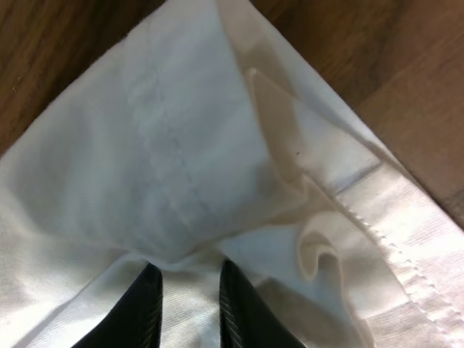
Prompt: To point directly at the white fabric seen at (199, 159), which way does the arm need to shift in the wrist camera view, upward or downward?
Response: up

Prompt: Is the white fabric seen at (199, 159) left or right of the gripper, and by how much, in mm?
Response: 2 to the right

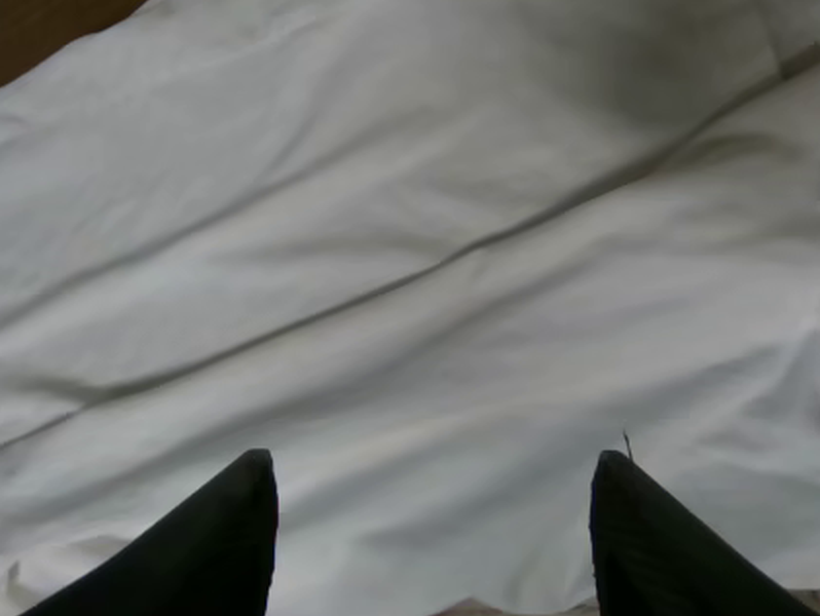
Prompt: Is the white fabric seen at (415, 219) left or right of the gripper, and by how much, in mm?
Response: 8 to the left

